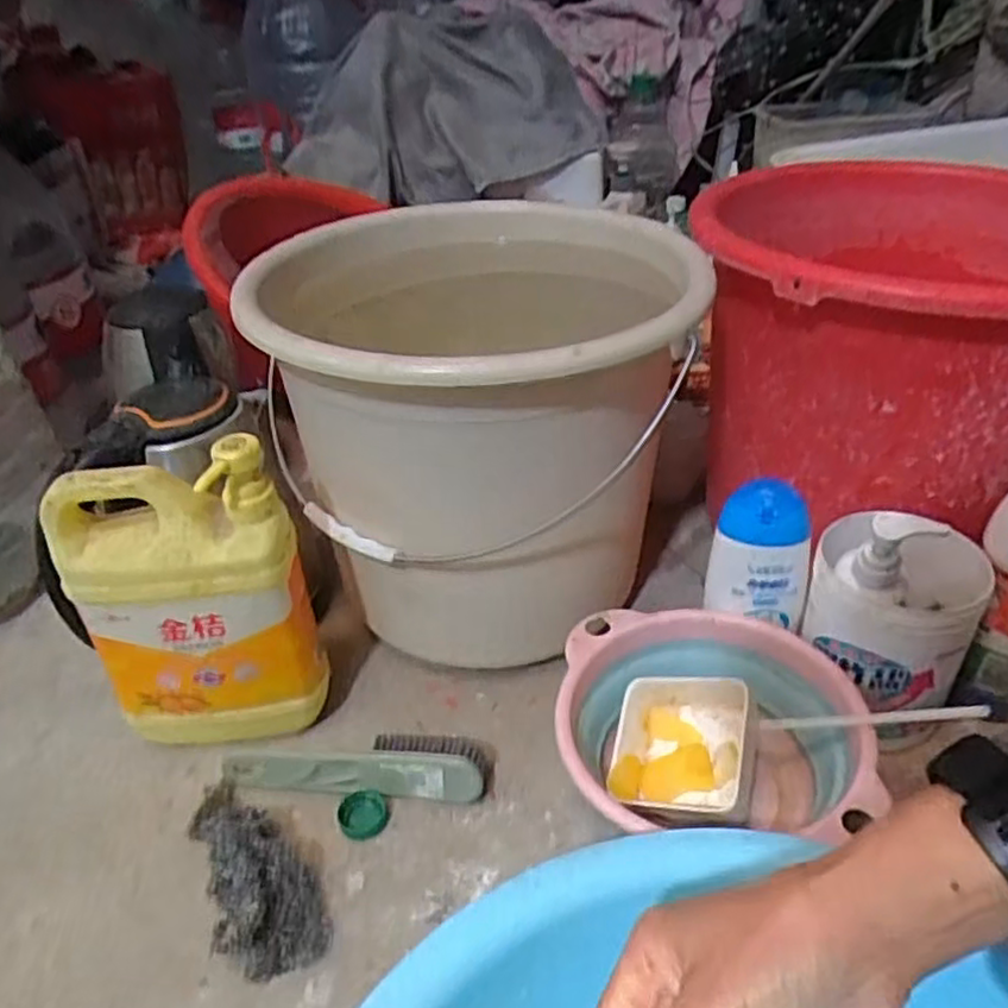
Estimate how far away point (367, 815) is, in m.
0.536
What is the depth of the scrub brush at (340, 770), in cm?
56.0
